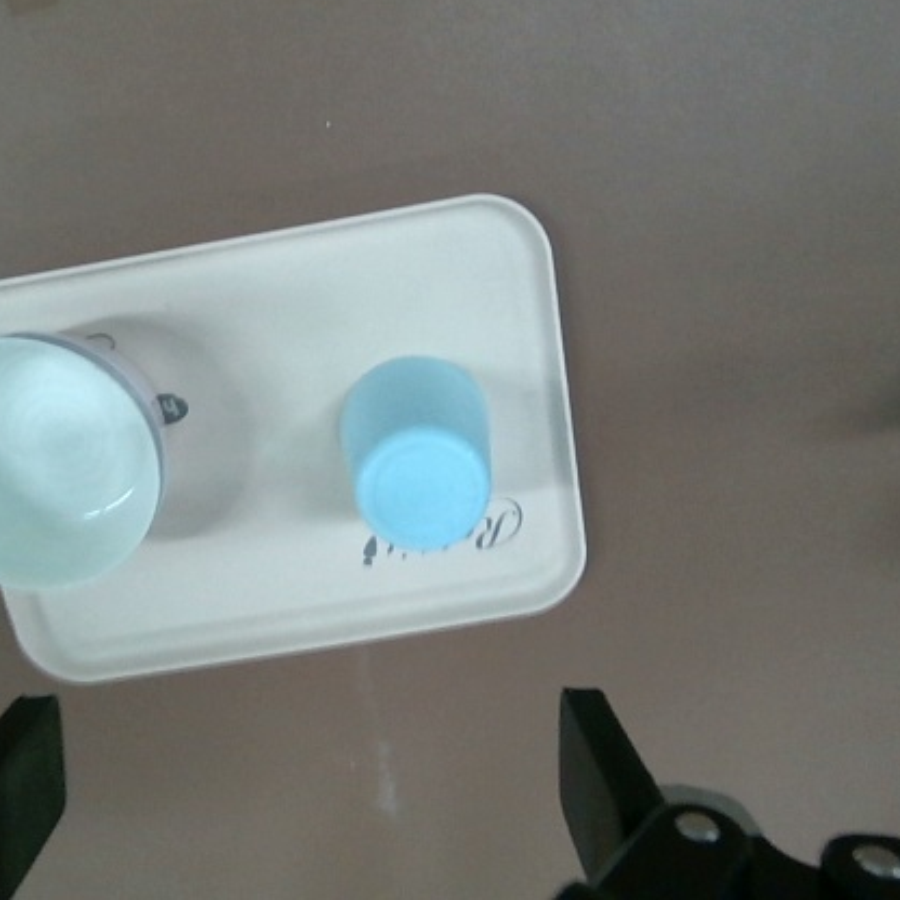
1. Suppose the white bowl at (x=20, y=459) moved straight down the image without any sideways drift. Would it end up in the right half of the frame?
No.
2. To put the white bowl at (x=20, y=459) dead centre, is aiming the camera a bit more to the left the correct fix?
Yes.
